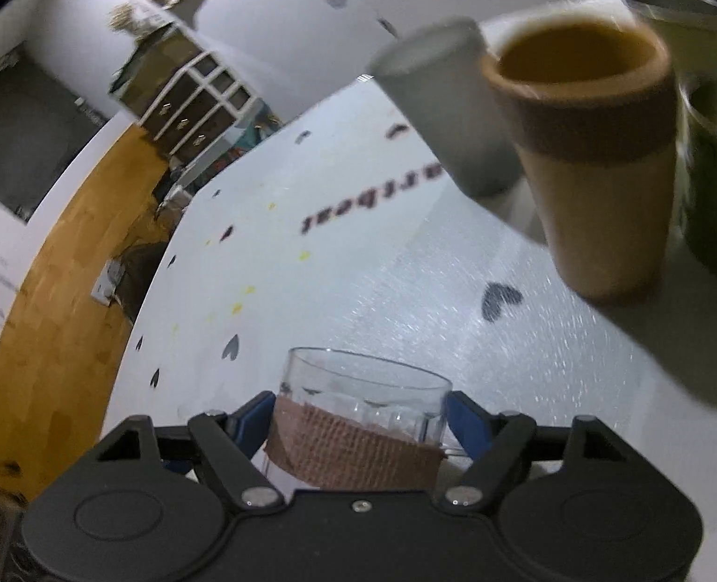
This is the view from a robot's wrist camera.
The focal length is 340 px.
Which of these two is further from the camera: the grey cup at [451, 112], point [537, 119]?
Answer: grey cup at [451, 112]
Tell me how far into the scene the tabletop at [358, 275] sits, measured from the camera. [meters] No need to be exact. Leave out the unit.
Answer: 0.26
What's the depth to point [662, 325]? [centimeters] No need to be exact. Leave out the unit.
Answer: 12
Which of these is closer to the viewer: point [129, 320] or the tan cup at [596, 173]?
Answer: tan cup at [596, 173]
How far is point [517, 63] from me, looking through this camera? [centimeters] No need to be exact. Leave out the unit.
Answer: 10
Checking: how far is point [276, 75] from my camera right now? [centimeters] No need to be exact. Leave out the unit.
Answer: 103
